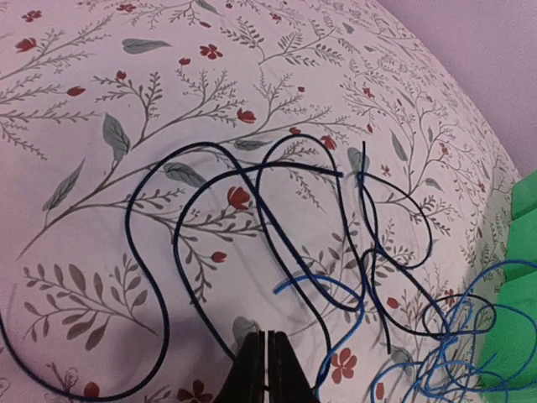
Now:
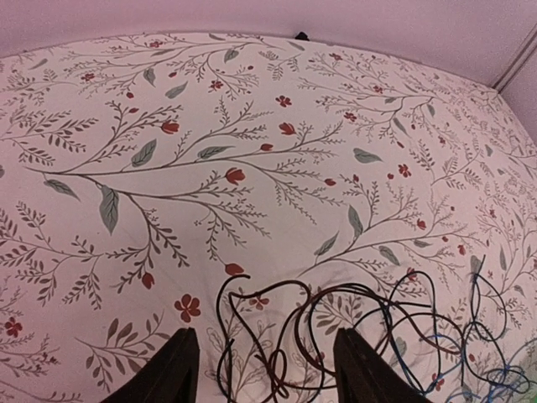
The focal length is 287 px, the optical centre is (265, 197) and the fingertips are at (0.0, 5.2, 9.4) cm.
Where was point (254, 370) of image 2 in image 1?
out of view
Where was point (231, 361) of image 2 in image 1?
out of view
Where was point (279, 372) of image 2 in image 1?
out of view
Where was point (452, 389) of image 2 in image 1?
[378, 364]
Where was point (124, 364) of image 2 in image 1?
out of view
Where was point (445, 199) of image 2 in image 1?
[285, 78]
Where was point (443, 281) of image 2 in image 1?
[306, 196]
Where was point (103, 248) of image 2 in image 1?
out of view
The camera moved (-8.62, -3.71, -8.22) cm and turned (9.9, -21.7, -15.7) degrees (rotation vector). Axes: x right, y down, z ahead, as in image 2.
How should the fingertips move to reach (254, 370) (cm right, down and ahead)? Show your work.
In image 1: out of view, so can't triangulate
Depth ≈ 15.3 cm
Right of the camera ≈ -0.7 cm
Down from the camera ≈ 10.5 cm
From the fingertips = (right, down, depth) − fingertips = (-0.7, 10.5, 15.3) − (0.0, 5.2, 9.4) = (-0.7, 5.3, 5.9) cm
Between the fingers? no
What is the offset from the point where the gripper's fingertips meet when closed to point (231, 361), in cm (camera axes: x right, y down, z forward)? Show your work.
In image 1: out of view, so can't triangulate
Depth ≈ 15.3 cm
Right of the camera ≈ -2.1 cm
Down from the camera ≈ 9.9 cm
From the fingertips = (right, down, depth) − fingertips = (-2.1, 9.9, 15.3) − (0.0, 5.2, 9.4) = (-2.1, 4.7, 5.9) cm
Between the fingers? no
